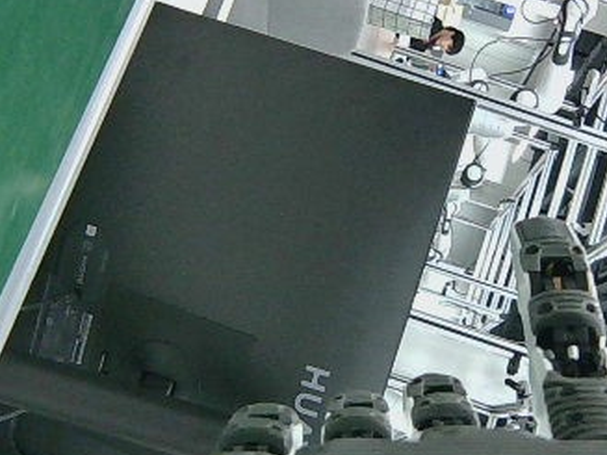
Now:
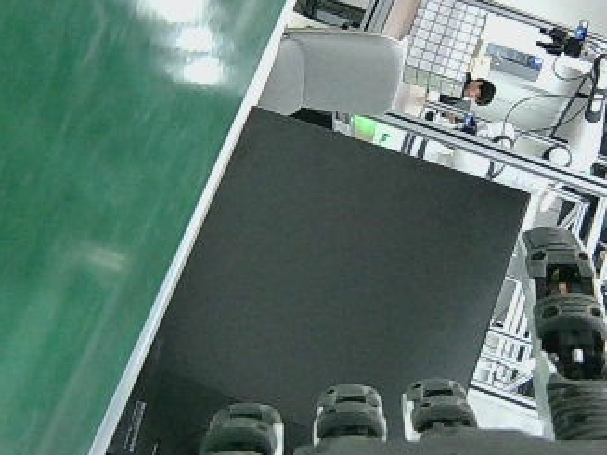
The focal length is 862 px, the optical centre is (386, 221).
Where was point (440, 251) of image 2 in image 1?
[386, 160]
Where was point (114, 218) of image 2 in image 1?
[2, 45]
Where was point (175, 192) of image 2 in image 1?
[80, 41]
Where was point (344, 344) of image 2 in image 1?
[290, 253]
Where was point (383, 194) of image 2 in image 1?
[329, 102]
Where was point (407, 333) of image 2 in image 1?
[353, 242]
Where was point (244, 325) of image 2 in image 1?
[189, 236]
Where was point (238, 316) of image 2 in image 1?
[183, 227]
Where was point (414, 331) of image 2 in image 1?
[360, 240]
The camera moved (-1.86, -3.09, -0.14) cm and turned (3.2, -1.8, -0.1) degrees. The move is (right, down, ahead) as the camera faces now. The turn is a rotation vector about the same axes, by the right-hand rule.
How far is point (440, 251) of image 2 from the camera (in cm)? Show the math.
Same point in image 1: (386, 160)
Lens distortion: small
With the camera's turn undone = (386, 160) rotated by (-3.2, 1.8, 0.1) degrees = (413, 208)
Parallax in y = 208 - 251 = -43 px
Pixels from centre = 208 - 221 = -13 px
Depth = (focal length · move down - pixels from centre · move ahead) / parallax = (862 · (-3.09) - (-13) · (-0.14)) / (-43) = (-2663.58 - 1.82) / (-43) = -2665.4 / (-43) = 62.0 cm
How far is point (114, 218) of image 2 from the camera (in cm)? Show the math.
Same point in image 1: (2, 45)
Lens distortion: small
With the camera's turn undone = (2, 45) rotated by (-3.2, 1.8, 0.1) degrees = (38, 96)
Parallax in y = 96 - 218 = -122 px
Pixels from centre = 96 - 221 = -125 px
Depth = (focal length · move down - pixels from centre · move ahead) / parallax = (862 · (-3.09) - (-125) · (-0.14)) / (-122) = (-2663.58 - 17.5) / (-122) = -2681.08 / (-122) = 22.0 cm
